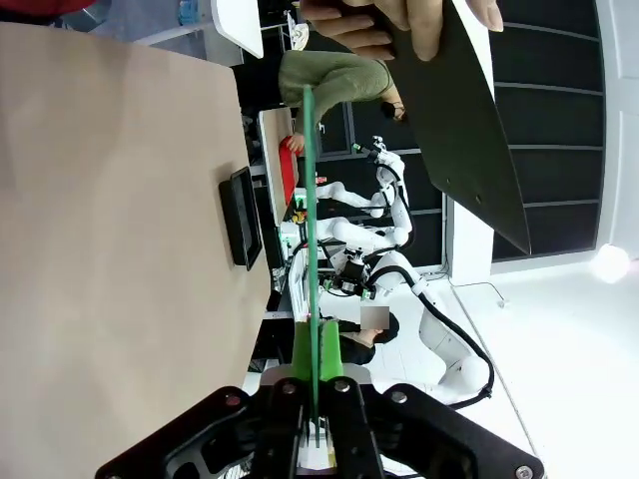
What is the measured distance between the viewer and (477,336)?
3.868m

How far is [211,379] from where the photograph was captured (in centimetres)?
50.5

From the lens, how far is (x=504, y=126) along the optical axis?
4.250 metres

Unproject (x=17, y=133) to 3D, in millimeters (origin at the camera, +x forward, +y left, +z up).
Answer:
(181, 211, 78)

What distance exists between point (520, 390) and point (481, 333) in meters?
0.978

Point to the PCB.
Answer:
(310, 200)

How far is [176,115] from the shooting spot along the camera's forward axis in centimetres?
46.3

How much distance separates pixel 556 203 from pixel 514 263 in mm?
1159

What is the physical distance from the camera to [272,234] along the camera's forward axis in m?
1.831

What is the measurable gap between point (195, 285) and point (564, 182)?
5.661 meters

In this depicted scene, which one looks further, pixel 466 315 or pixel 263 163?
pixel 466 315

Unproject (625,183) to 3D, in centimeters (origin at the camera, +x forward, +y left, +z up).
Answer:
(392.7, -455.4, 92.0)

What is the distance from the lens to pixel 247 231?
2.475ft

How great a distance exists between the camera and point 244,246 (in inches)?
26.54

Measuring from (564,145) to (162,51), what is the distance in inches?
218.37

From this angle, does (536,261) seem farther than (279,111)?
Yes

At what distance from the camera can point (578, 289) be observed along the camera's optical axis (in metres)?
4.226

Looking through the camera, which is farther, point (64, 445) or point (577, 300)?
point (577, 300)
